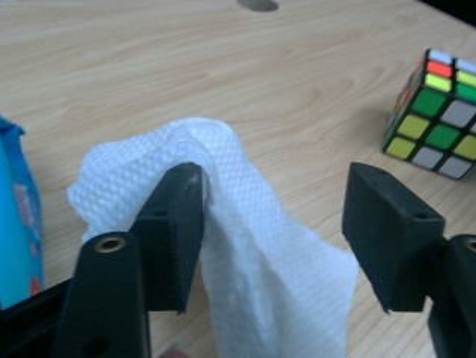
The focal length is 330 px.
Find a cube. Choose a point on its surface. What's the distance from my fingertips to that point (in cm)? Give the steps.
Where the fingertips would meet: at (272, 199), depth ≈ 11.4 cm
Cube: at (454, 112), depth ≈ 19.3 cm
Ahead = object depth - fingertip depth = 19.3 - 11.4 = 7.9 cm
Right of the fingertips ≈ 11.5 cm
Down from the fingertips ≈ -4.7 cm
Straight-line distance = √(ahead² + right² + down²) = √(7.9² + 11.5² + (-4.7)²) = 14.7 cm
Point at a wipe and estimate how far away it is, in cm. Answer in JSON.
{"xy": [278, 277], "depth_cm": 14.1}
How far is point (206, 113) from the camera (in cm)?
23.6
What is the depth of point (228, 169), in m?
0.157
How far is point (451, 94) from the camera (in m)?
0.189
